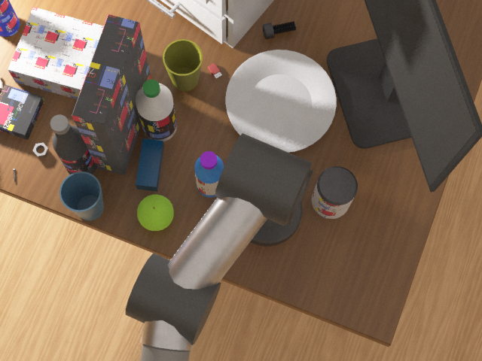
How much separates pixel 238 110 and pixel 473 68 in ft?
1.602

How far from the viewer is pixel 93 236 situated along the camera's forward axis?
226.4cm

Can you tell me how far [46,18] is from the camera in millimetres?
1656

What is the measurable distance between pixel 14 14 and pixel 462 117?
0.912 m

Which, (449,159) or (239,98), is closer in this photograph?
(449,159)

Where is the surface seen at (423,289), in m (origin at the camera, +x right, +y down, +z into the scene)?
(0.486, 0.292, 2.238)

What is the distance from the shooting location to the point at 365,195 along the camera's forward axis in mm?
1627

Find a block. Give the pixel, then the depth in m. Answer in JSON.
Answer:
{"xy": [150, 165], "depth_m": 1.606}

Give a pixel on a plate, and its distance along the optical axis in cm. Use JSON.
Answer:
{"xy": [281, 99], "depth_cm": 167.7}

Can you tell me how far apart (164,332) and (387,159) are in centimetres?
64.5

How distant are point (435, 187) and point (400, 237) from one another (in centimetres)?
15.8

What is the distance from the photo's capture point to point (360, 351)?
2188 millimetres

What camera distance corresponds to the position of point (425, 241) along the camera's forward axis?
5.259 ft

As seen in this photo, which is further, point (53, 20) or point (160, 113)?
point (53, 20)

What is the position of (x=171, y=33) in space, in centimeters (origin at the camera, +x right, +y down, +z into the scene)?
(-14.3, -30.1, 171.9)

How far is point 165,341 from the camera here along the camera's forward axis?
121.4cm

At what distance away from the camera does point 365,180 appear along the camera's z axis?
1.635 m

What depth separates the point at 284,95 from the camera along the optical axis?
66.14 inches

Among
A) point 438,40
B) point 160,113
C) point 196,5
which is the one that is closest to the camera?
point 438,40
